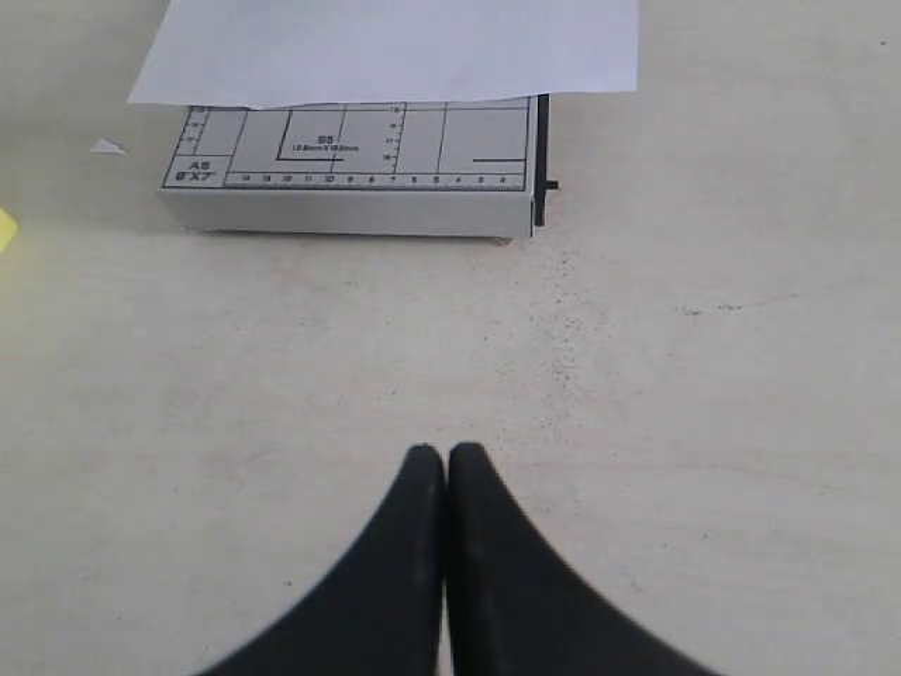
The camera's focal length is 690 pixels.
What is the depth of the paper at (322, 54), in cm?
36.2
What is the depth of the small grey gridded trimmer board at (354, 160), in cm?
33.7
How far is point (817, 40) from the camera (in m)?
0.38
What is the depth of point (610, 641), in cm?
6.5
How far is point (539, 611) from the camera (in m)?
0.07
